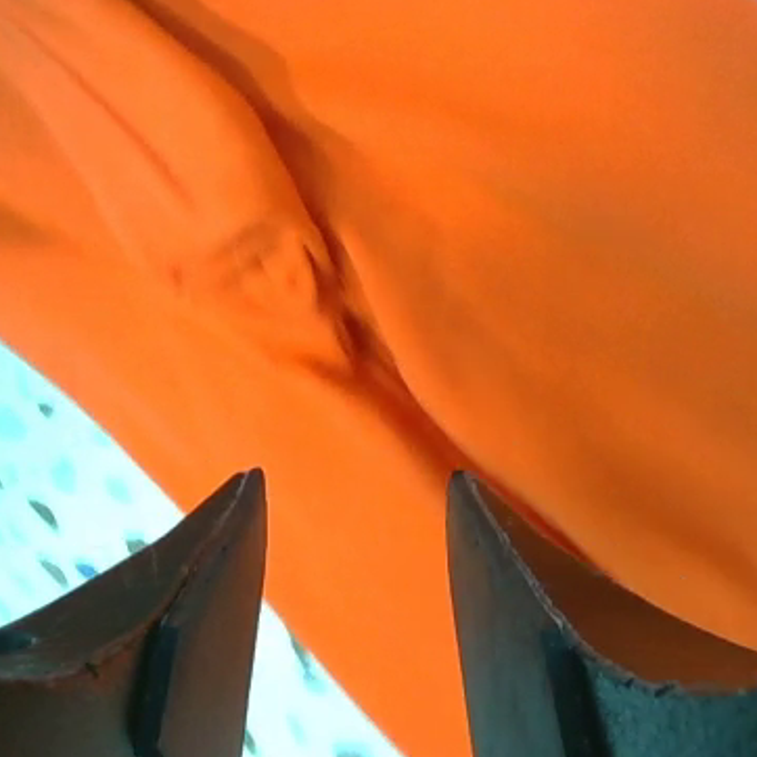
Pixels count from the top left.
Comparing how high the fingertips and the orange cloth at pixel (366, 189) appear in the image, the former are lower.
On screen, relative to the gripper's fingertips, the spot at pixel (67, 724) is lower.
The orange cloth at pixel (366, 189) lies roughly 7.3 cm from the fingertips.
